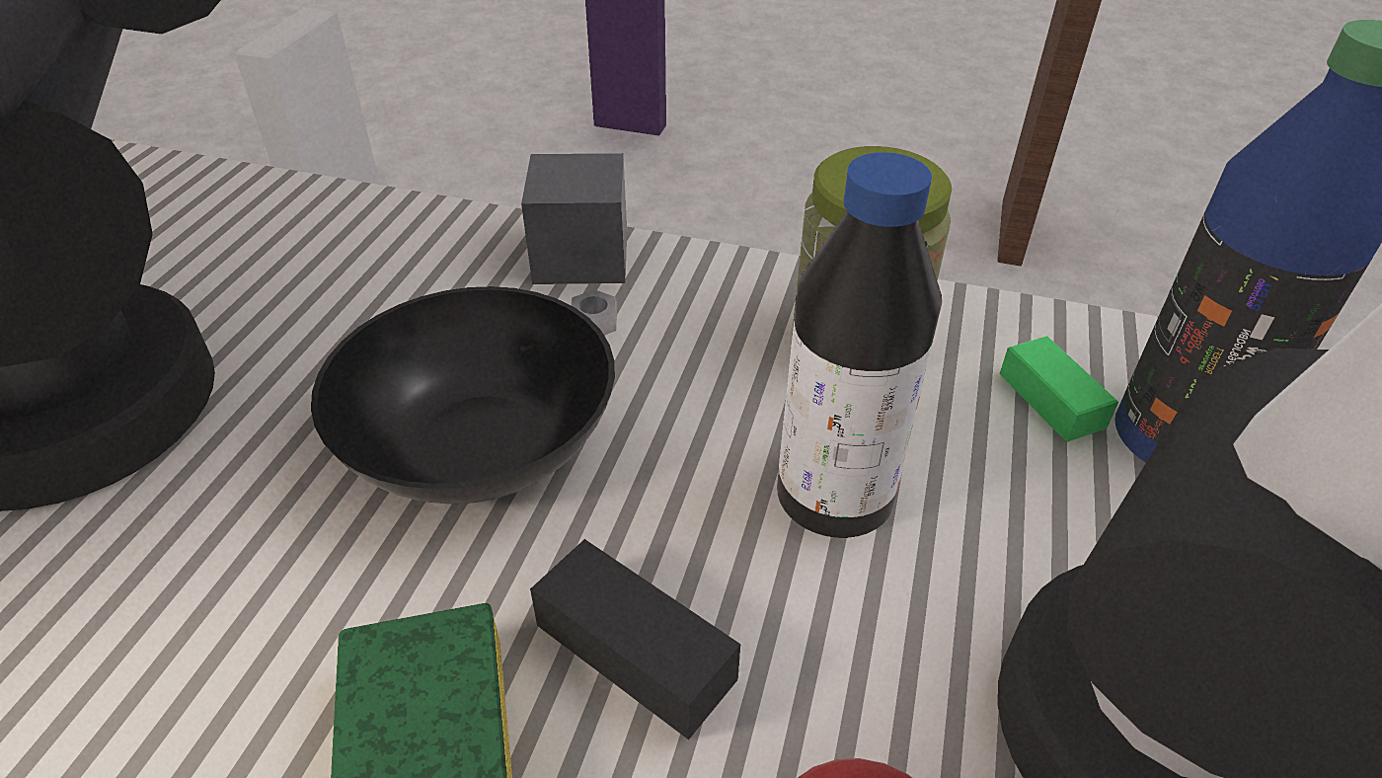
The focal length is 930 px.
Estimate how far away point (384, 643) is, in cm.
35.8
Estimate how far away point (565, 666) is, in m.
0.383
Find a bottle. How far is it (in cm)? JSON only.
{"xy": [1272, 242], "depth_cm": 37.3}
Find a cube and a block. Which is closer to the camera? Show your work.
Cube: pixel (575, 218), depth ≈ 54.3 cm
Block: pixel (637, 637), depth ≈ 36.3 cm
Depths: 36.3 < 54.3
Answer: block
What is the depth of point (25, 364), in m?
0.424
